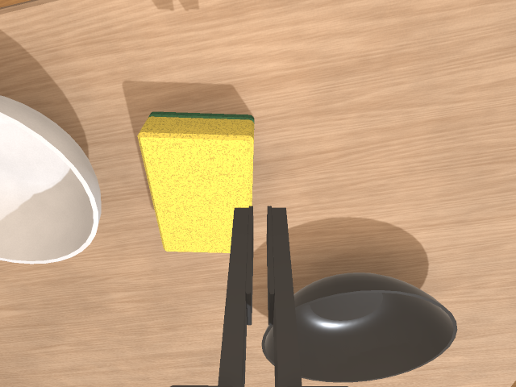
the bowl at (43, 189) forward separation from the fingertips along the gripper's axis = 3.6 inches
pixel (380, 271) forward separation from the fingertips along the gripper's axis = 3.7 inches
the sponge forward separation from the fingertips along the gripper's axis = 2.6 inches
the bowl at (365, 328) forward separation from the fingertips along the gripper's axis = 3.3 inches
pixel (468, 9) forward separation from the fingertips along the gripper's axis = 3.8 inches
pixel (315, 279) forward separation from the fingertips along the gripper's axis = 3.7 inches
